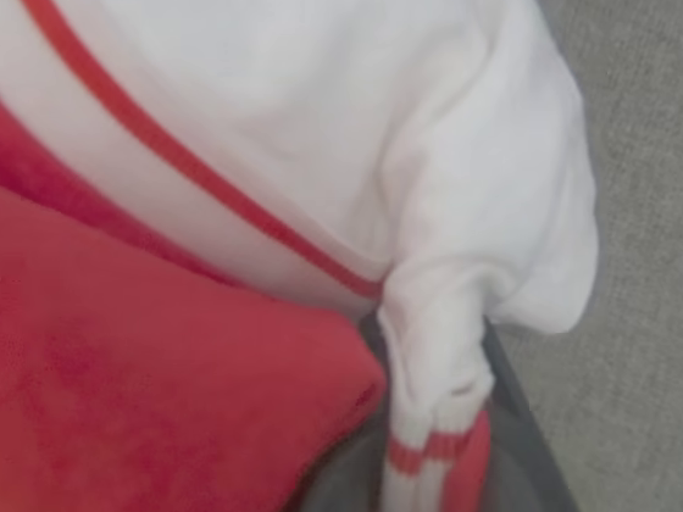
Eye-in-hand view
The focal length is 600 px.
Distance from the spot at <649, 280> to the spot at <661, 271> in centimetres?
0.4
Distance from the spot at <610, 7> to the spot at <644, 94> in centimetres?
2.1
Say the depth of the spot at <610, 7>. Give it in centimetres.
12.5
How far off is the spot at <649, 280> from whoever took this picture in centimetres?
11.6
